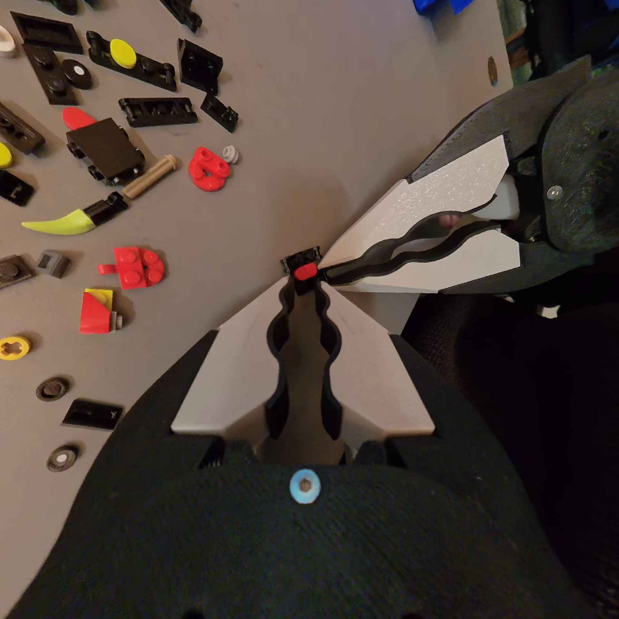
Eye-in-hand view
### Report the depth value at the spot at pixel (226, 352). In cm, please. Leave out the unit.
8.7

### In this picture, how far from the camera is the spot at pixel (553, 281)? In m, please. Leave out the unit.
0.278

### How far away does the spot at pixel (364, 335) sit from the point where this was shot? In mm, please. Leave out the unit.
95

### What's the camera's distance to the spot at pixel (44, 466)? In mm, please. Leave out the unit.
92

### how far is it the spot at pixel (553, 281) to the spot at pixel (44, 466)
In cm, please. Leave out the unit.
41.0

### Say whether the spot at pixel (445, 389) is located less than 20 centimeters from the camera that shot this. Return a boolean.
true

